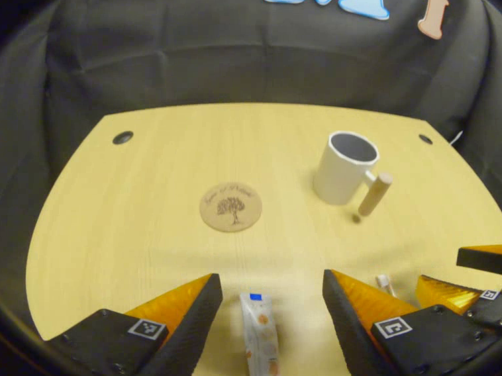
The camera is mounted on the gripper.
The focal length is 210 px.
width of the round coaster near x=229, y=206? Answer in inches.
Approximately 3.7 in.

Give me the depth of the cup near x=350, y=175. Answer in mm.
Close to 274 mm.

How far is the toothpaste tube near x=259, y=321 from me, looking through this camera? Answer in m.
0.178 m.

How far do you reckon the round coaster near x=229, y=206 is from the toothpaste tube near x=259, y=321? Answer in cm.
I get 18.7 cm.

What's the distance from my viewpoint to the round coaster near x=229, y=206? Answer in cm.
The depth is 30.8 cm.

